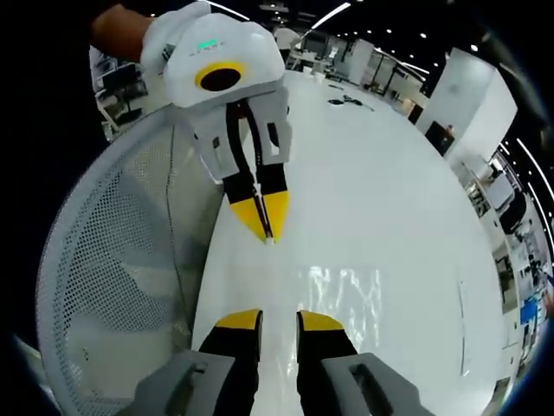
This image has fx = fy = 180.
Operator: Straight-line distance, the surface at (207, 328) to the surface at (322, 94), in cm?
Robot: Roughly 101.3 cm.
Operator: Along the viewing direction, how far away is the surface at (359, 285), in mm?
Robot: The surface at (359, 285) sits about 241 mm away.
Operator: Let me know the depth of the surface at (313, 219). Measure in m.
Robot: 0.290 m.
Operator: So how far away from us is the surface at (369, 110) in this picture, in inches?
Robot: It's roughly 30.9 in from the lens.
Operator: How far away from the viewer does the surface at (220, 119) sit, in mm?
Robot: 116 mm.
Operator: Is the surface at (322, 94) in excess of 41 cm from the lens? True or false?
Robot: true
